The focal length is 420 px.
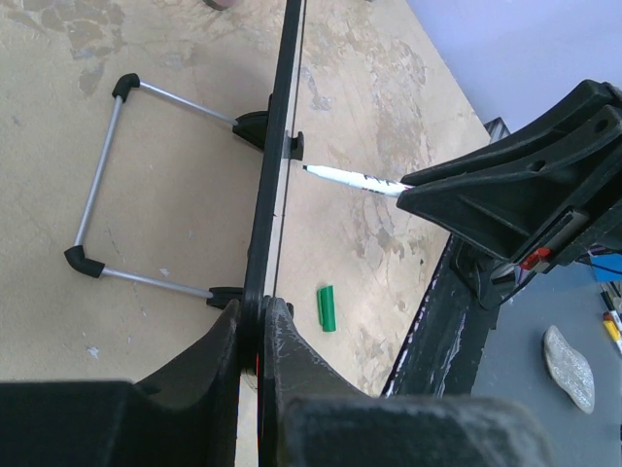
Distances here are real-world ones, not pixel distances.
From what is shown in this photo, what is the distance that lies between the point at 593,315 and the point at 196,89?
0.858 meters

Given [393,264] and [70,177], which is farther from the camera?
[393,264]

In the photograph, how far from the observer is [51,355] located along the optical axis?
23.2cm

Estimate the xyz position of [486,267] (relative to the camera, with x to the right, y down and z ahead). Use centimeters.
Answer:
(23.8, 4.6, 58.6)

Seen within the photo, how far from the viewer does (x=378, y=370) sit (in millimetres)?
412

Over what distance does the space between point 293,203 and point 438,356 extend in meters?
0.241

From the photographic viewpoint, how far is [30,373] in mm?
223

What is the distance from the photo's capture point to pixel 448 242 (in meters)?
0.565

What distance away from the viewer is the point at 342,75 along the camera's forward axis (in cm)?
51.1

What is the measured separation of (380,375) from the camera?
0.412 meters

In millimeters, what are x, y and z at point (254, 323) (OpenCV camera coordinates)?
(-17, 26, 119)

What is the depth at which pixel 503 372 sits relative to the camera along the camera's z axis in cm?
55.8

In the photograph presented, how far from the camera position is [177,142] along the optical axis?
0.330m

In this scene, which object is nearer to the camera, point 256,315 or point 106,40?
point 256,315

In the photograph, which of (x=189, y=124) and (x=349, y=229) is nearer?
(x=189, y=124)

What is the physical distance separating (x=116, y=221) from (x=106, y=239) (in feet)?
0.050

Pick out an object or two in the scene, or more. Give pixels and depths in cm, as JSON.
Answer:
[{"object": "marker", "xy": [349, 178], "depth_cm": 27.9}, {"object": "board", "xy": [279, 146], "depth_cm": 12.9}]

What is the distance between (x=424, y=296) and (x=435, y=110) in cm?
30.7
